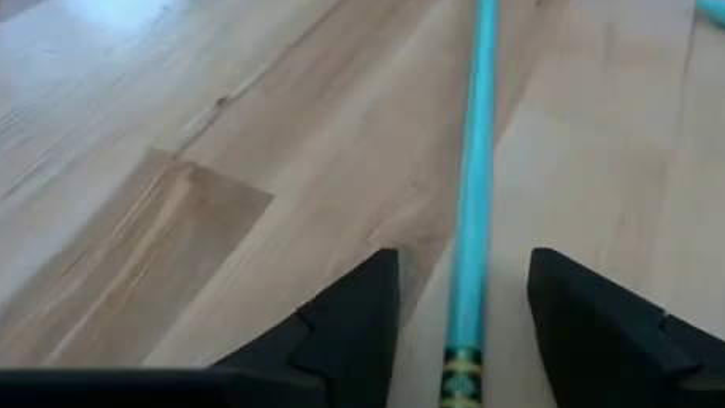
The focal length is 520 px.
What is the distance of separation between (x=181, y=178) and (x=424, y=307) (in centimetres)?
6.8

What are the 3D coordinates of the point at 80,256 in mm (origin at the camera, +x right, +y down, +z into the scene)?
(-61, 11, 120)

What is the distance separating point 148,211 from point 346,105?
0.186ft

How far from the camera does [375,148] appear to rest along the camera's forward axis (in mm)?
133

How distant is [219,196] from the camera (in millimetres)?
127

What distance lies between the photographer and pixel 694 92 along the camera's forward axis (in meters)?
0.136

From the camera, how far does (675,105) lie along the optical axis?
13.3 cm

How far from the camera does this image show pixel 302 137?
0.137 meters

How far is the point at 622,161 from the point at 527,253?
0.039 metres

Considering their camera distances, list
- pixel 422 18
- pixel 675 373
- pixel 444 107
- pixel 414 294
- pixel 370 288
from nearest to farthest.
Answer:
pixel 675 373 < pixel 370 288 < pixel 414 294 < pixel 444 107 < pixel 422 18

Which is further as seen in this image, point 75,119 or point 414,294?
point 75,119

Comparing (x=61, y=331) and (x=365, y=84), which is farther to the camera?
(x=365, y=84)

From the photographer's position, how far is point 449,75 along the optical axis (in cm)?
14.8

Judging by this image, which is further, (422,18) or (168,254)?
(422,18)

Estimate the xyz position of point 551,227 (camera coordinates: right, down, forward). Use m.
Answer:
(0.043, 0.005, 0.113)

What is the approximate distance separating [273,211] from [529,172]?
0.062 metres

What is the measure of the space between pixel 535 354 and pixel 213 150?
9.2cm

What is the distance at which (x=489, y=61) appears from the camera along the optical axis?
148 millimetres

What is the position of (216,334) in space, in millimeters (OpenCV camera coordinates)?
(-28, 26, 106)

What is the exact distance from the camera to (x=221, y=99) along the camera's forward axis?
149 mm

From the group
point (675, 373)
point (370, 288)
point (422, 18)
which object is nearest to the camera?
point (675, 373)

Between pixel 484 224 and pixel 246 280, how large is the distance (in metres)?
0.053

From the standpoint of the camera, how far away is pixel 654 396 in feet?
0.189
